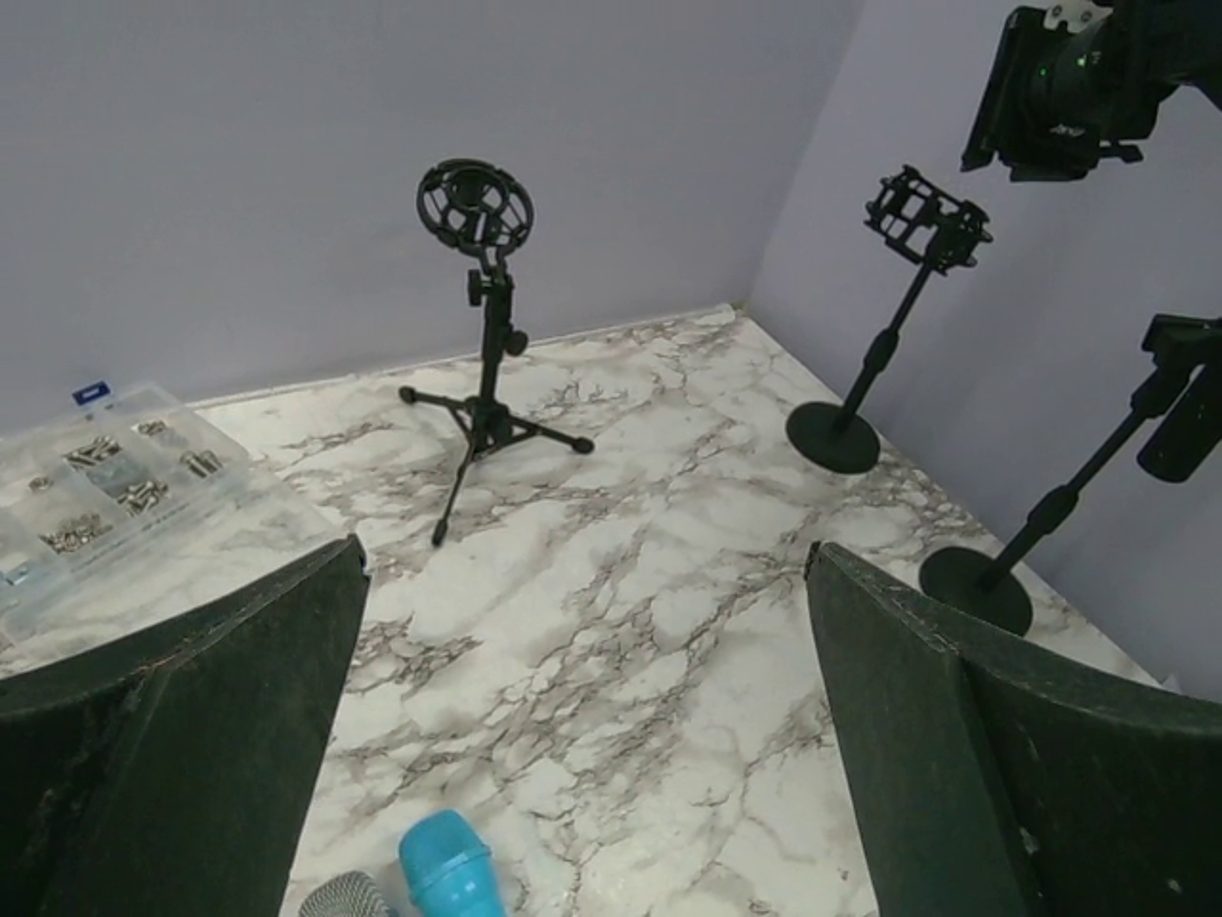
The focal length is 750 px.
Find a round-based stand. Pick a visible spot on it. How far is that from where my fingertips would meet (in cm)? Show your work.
Where the fingertips would meet: pixel (584, 562), depth ≈ 14.9 cm
Round-based stand: pixel (951, 572), depth ≈ 72.8 cm
Forward = object depth − fingertip depth = 72.8 − 14.9 = 57.9 cm
Right of the fingertips ≈ 33.4 cm
Down from the fingertips ≈ 8.3 cm
Total distance = √(forward² + right² + down²) = √(57.9² + 33.4² + 8.3²) = 67.4 cm
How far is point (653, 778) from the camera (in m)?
0.523
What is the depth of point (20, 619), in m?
0.498
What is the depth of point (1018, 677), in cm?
8.0
